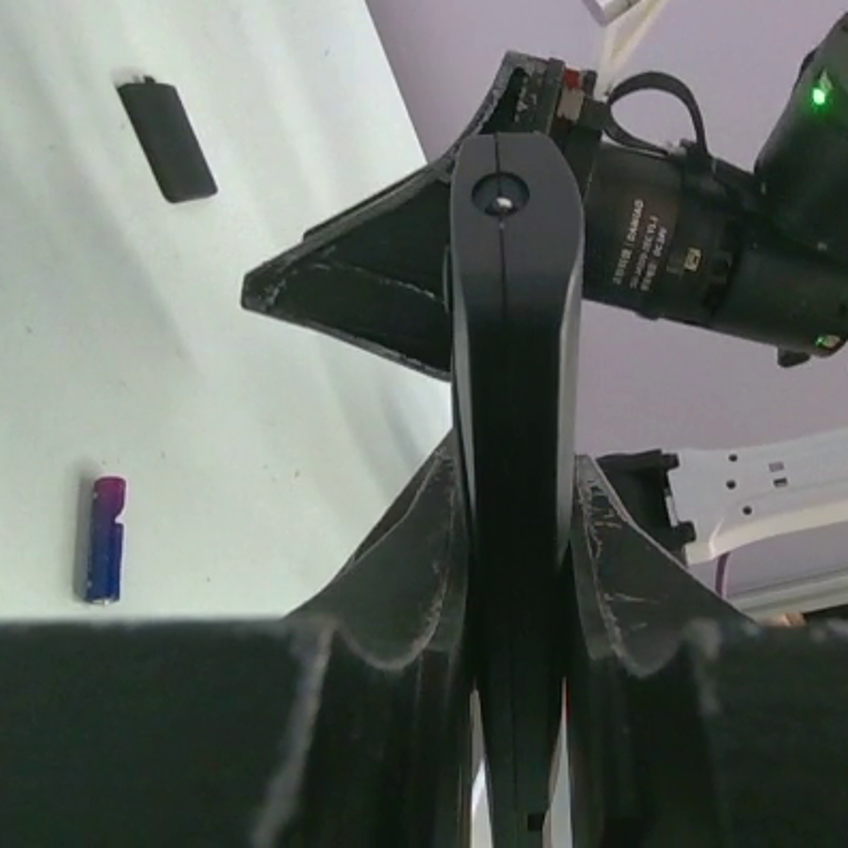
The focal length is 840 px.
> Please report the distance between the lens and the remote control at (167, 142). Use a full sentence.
The camera is separated from the remote control at (167, 142) by 39.1 cm.
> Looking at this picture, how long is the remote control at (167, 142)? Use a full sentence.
Measured end to end, the remote control at (167, 142) is approximately 5.9 cm.
